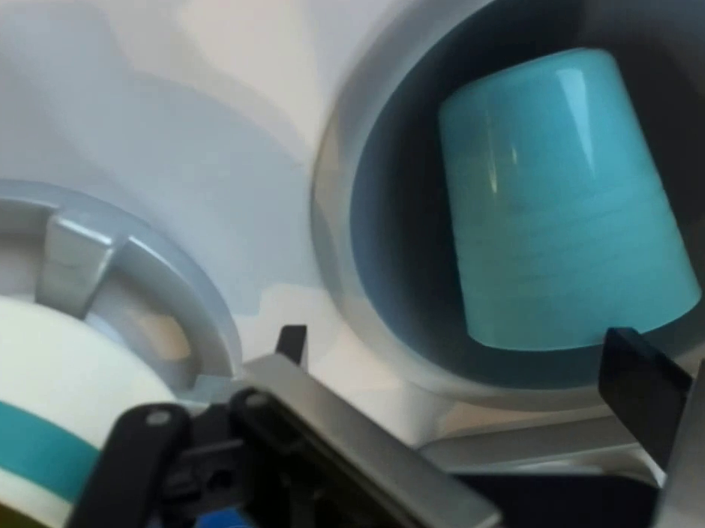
Operator: What's the camera depth reading for pixel 46,174? Use inches.
Robot: 6.2
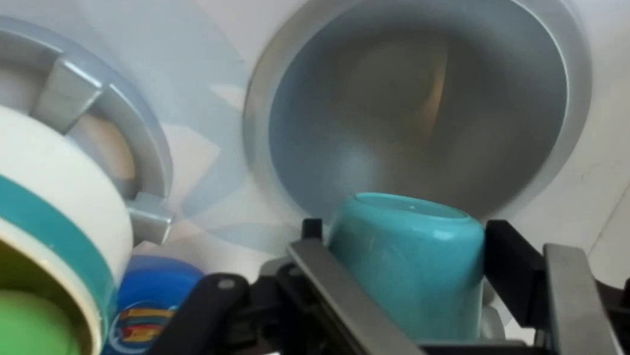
Operator: What's the camera depth reading for the turquoise cup near 410,269? Use inches.
Robot: 5.5
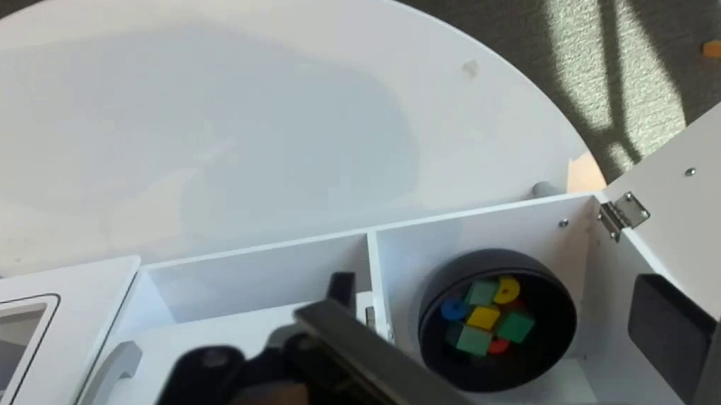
Operator: What's the camera depth reading for pixel 94,248? Use inches.
Robot: 24.4
